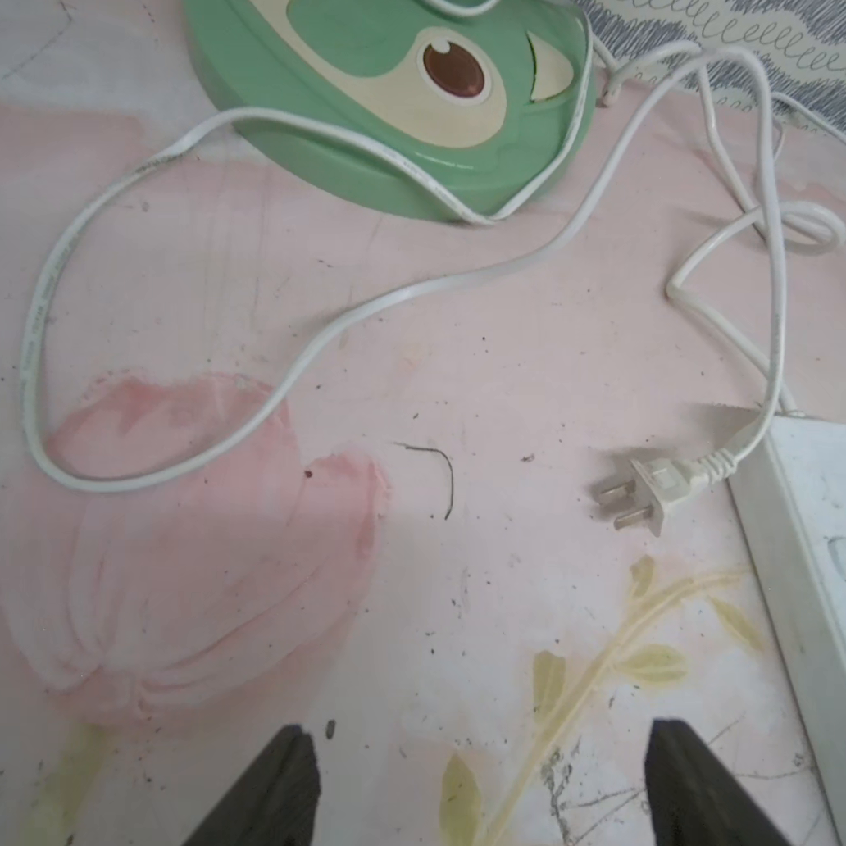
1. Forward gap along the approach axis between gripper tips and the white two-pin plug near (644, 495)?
12.0cm
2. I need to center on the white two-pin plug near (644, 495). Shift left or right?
right
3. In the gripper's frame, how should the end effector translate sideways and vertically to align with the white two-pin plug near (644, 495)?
right: 6.3cm, down: 2.6cm
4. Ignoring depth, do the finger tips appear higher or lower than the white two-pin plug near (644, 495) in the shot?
lower
